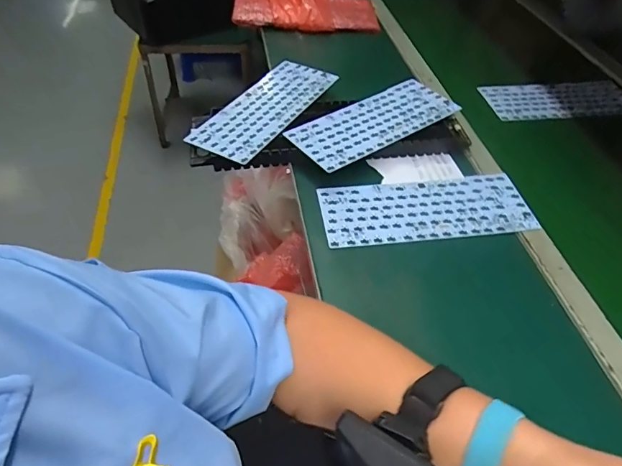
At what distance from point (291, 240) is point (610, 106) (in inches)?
29.36

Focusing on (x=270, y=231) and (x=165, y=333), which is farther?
(x=270, y=231)

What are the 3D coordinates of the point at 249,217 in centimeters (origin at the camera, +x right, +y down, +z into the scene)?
(-16.0, -3.9, 112.3)

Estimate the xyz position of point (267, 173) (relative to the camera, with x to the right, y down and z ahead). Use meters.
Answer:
(-0.108, -0.150, 1.093)

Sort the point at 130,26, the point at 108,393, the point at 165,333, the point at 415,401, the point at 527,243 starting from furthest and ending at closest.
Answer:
the point at 130,26 > the point at 527,243 > the point at 415,401 > the point at 165,333 > the point at 108,393

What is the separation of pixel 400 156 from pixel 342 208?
0.543 feet

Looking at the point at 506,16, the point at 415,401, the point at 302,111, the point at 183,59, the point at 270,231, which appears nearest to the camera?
the point at 415,401

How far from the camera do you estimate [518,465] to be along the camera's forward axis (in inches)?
9.80

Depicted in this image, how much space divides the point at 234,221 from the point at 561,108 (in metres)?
0.774

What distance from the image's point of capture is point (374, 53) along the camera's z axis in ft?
3.202

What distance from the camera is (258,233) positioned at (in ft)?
3.679

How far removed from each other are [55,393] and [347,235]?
45.6 cm

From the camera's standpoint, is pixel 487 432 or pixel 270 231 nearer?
pixel 487 432

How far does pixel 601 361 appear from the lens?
49.2 centimetres

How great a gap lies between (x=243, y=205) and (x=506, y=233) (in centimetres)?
70.5

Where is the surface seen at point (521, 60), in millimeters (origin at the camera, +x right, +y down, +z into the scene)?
(722, -591, 1492)

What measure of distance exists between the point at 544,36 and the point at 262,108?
1.150 metres

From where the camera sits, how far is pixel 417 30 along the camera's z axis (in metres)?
1.448

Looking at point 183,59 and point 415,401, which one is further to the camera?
point 183,59

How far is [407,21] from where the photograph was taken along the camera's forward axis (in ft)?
4.785

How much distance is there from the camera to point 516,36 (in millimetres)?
1434

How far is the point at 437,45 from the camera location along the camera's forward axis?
1.478m

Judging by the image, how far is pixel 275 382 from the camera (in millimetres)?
335
